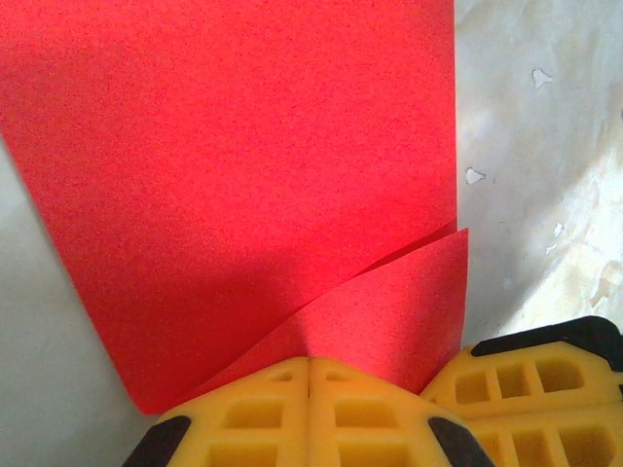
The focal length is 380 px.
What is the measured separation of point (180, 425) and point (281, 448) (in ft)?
0.057

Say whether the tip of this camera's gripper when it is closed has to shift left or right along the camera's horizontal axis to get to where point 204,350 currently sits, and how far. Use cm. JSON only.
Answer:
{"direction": "left", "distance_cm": 2.1}

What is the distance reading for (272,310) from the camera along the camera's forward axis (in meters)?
0.084

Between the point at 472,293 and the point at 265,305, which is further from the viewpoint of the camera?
the point at 472,293

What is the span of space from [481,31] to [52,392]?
138 millimetres

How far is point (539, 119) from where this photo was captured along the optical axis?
0.146 meters

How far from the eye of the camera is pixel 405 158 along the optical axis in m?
0.101

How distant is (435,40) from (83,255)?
98 mm

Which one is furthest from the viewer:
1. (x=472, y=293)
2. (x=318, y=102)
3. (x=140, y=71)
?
(x=472, y=293)

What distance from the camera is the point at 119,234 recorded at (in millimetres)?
62

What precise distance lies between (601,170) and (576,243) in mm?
41

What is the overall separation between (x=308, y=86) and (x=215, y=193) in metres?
0.030

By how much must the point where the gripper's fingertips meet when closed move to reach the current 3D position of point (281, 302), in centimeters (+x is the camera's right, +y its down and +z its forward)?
(-0.6, -2.0, -0.9)

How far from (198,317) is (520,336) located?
9.9 centimetres

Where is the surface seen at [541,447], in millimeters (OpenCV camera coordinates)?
(58, 51, 92)

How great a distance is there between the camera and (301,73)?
0.256ft

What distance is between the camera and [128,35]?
0.191ft

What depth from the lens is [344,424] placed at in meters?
0.073

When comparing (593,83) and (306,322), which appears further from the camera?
(593,83)

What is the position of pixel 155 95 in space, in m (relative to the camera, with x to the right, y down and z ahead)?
(-0.024, -0.023, 0.062)

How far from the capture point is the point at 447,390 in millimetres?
117

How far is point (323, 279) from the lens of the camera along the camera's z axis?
0.300 feet

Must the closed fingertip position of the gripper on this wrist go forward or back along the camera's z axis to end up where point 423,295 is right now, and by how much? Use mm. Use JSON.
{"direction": "forward", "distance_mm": 20}

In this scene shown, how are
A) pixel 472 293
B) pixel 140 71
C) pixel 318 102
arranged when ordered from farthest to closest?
pixel 472 293 → pixel 318 102 → pixel 140 71

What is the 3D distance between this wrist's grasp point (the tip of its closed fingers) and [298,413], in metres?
0.029

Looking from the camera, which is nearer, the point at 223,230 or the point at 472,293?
the point at 223,230

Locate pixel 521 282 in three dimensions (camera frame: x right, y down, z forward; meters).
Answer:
(0.092, 0.020, 0.162)
